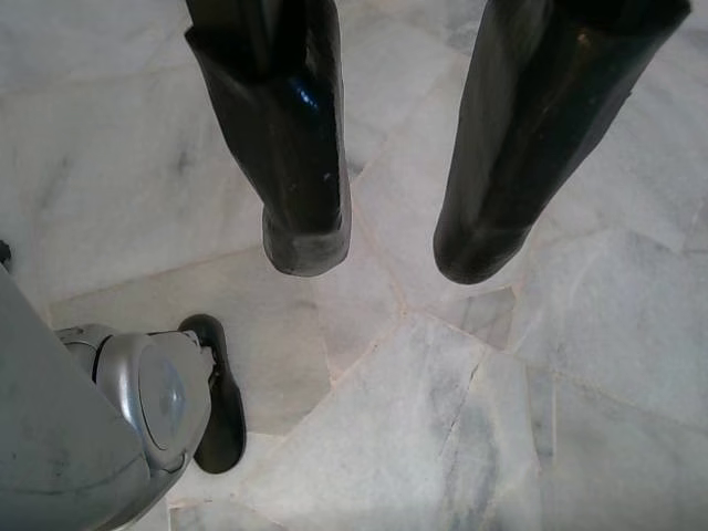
**What's the camera depth reading for point <100, 365>? Tell me briefly.**
Point <100, 365> sits about 23.8 cm away.

**How far away from the viewer does point <410, 270> sit? Tell me briefly.**
63.4 cm.

**Camera-to-point <675, 481> range? Tell me briefly.**
62.2 cm, roughly.

